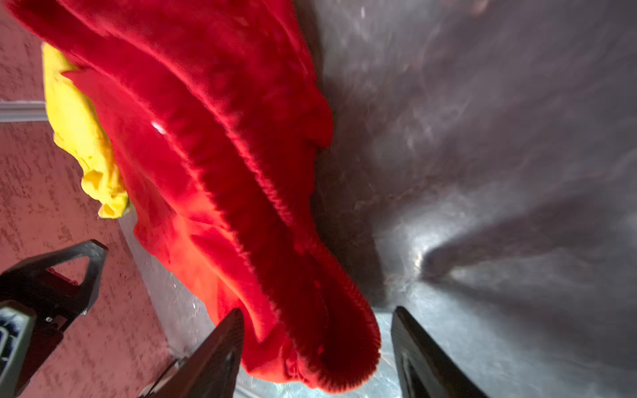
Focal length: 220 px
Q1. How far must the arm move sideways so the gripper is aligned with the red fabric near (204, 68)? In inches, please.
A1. left by 1.5

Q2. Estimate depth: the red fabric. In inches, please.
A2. 3.1

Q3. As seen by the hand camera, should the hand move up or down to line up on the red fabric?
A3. up

